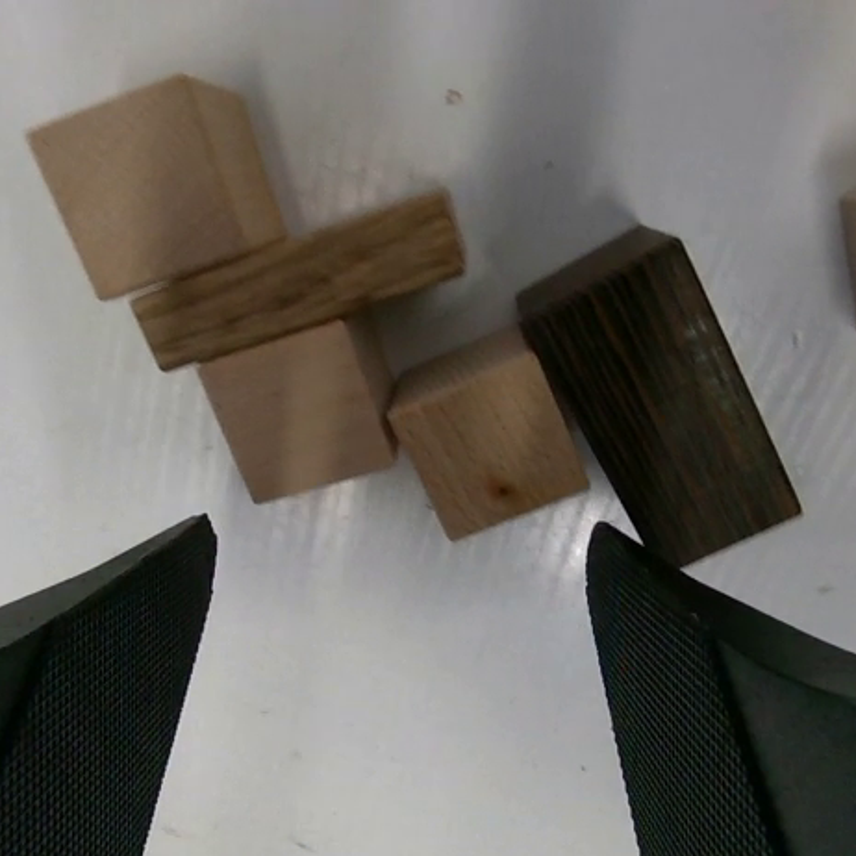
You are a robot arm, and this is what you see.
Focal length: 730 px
Going by the photo, to move the dark brown cuboid to where the oak-coloured bar is, would you go right or left?

left

Pretend the robot grabs the dark brown cuboid and brings it to the tan cube at (488, 432). Does the gripper carry it left or right in the frame?

left

If someone slid the tan cube at (488, 432) over to the oak-coloured bar, would it travel up or down in the frame?

up

